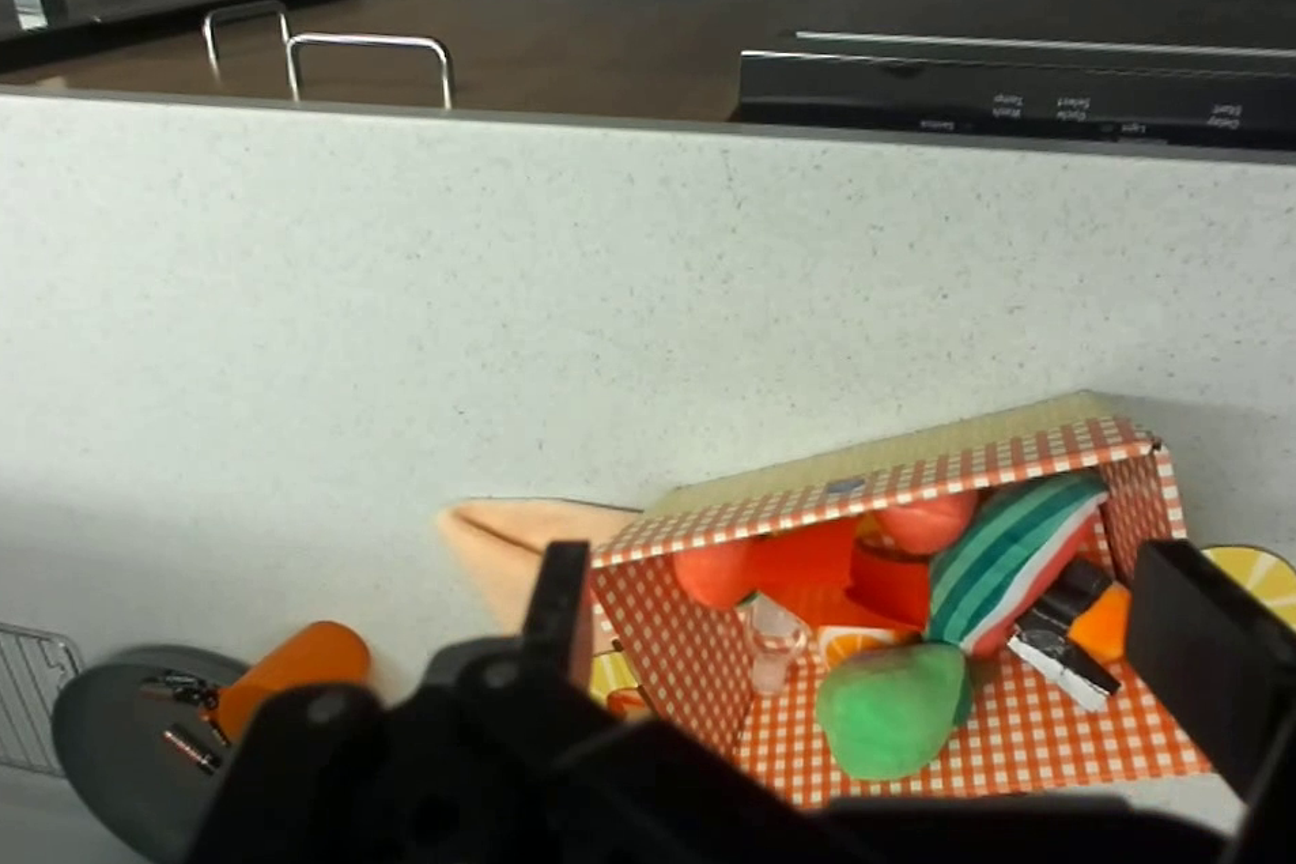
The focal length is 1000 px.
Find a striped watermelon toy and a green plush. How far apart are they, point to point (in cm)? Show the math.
Striped watermelon toy: at (1009, 557), depth: about 47.7 cm
Green plush: at (892, 713), depth: about 48.5 cm
Offset across the image: about 9.4 cm
Depth offset = 48.5 - 47.7 = 0.8 cm
Straight-line distance = sqrt(offset across the image^2 + depth offset^2) = sqrt(9.4^2 + 0.8^2) = 9.4 cm
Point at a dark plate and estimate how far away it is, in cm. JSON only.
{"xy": [138, 755], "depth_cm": 80.0}
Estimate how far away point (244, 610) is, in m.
0.71
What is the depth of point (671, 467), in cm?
56.9
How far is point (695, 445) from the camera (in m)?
0.56
